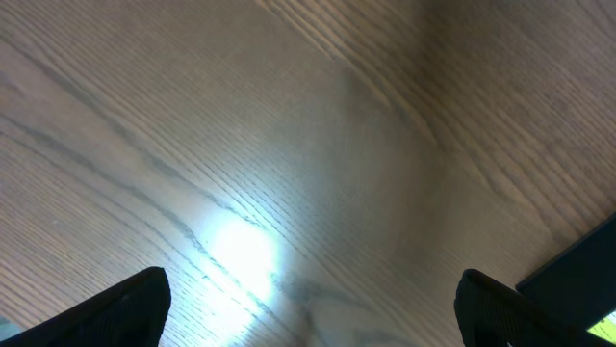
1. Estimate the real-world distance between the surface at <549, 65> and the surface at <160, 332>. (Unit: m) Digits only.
0.401
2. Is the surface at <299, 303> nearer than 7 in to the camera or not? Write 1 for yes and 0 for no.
0
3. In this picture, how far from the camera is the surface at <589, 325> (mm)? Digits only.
268
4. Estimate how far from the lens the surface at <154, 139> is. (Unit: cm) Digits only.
32.8
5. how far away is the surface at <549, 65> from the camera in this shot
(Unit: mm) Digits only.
318
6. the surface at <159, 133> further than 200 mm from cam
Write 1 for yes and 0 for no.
1
